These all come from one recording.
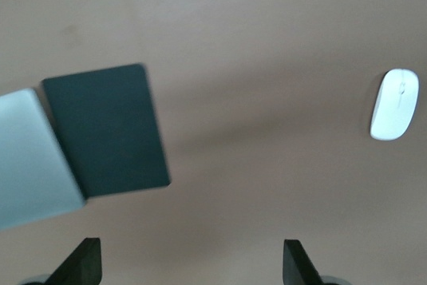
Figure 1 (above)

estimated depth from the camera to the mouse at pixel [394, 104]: 47.4 centimeters
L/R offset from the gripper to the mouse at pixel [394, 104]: Right: 29.1 centimeters
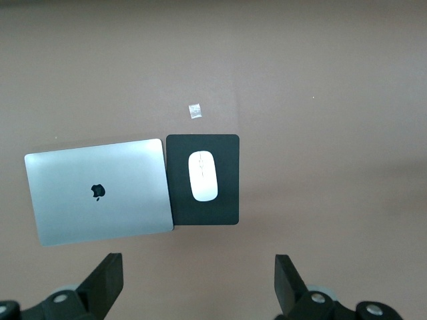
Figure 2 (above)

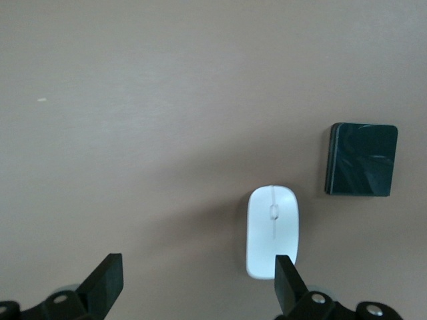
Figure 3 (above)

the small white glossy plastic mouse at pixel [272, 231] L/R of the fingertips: Right
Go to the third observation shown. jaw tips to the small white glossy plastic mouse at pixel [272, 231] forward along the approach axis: 12.2 centimeters
